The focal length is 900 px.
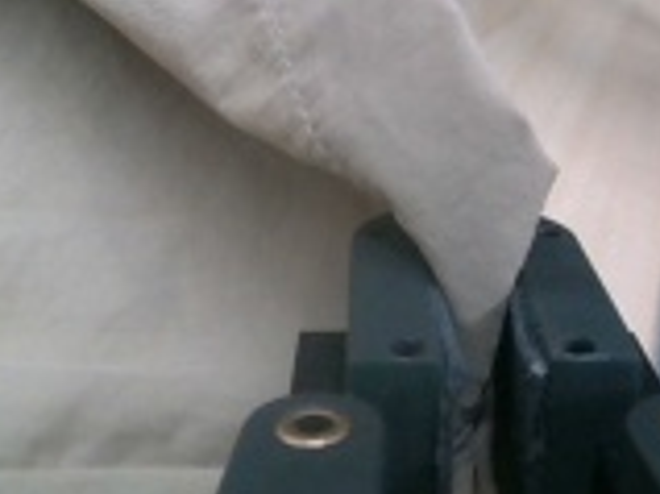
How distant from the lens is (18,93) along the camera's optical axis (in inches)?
7.39

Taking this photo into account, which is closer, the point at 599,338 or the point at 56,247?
the point at 599,338

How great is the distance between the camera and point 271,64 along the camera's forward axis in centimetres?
13.0

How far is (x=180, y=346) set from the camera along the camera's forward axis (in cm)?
16.7

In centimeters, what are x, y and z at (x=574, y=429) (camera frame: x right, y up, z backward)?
(2.2, -1.7, -8.1)

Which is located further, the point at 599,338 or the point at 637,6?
the point at 637,6

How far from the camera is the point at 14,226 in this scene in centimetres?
17.0

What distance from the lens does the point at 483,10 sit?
27.5 cm

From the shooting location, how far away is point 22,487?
0.407ft

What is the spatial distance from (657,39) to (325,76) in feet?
0.73

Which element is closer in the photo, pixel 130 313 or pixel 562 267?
pixel 562 267

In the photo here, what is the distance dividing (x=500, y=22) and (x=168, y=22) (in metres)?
0.16

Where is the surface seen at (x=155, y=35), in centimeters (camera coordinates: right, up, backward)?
(-2.7, 3.3, -14.2)

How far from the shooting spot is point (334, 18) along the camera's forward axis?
0.425 feet

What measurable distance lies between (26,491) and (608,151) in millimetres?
184

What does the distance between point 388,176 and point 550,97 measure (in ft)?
0.50

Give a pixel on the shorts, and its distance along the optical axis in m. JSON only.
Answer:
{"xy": [118, 2], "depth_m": 0.146}

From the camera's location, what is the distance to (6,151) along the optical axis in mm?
179
